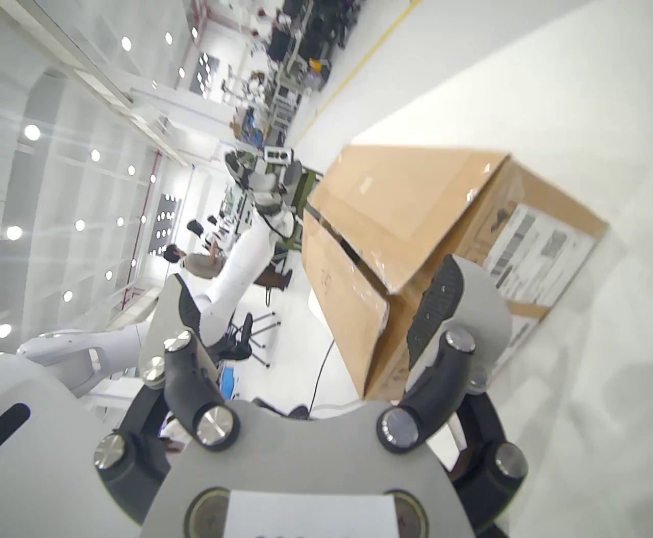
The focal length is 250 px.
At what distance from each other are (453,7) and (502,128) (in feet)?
6.936

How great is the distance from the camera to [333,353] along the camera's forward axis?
6.217 feet

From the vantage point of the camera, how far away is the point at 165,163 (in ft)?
20.333

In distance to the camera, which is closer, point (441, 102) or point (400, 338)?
point (400, 338)

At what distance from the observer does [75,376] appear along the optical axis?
422mm

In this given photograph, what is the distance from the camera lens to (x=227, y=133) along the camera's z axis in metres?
5.411

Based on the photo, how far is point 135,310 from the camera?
604.0 centimetres

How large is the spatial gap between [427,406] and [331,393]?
195.9 centimetres

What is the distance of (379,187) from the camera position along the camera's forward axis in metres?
0.263

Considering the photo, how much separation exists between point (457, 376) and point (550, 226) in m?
0.196

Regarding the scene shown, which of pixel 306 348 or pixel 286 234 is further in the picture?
pixel 306 348

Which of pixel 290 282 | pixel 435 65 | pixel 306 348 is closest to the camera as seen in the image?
pixel 435 65

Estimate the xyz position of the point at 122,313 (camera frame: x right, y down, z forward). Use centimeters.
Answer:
(-494.0, 138.9, 592.7)

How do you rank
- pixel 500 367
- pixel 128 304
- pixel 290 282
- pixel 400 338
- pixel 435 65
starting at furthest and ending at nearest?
pixel 128 304 > pixel 290 282 > pixel 435 65 > pixel 500 367 > pixel 400 338

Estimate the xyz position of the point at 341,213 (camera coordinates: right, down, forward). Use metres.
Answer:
(0.029, -0.058, 0.314)

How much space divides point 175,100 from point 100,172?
7.147 feet

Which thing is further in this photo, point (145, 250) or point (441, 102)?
point (145, 250)

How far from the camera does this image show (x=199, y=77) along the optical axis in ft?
19.469

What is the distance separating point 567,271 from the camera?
0.688 feet

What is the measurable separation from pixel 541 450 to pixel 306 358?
7.313 ft

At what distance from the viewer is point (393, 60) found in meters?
2.141

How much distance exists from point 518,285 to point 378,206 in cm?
14.4

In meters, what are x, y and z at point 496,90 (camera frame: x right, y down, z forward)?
(0.269, -0.251, 0.334)
